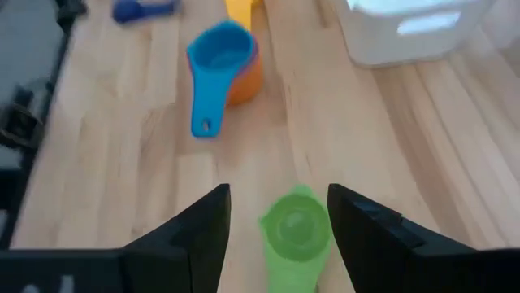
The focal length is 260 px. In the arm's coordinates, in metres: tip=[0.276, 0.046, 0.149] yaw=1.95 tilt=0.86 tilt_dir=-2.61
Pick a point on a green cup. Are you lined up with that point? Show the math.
Green cup: pixel (295, 224)
Where the gripper would land if it went straight down: (297, 242)
Error right in the image: about -0.001 m
Error up in the image: about 0.016 m
Image right, in the arm's axes = (cos(yaw), sin(yaw)) = (cos(1.95), sin(1.95)) = (-0.370, 0.929)
Image up, in the arm's axes = (-sin(yaw), cos(yaw)) = (-0.929, -0.370)
Move = error right * image right + error up * image up = -0.001 * (-0.370, 0.929) + 0.016 * (-0.929, -0.370) = (-0.014, -0.007) m
Goal = tip + move = (0.276, 0.046) + (-0.014, -0.007) = (0.262, 0.039) m
Distance to move = sqrt((-0.014)^2 + (-0.007)^2) = 0.016 m
Lined up (within 0.02 m)? 0.016 < 0.02, so yes
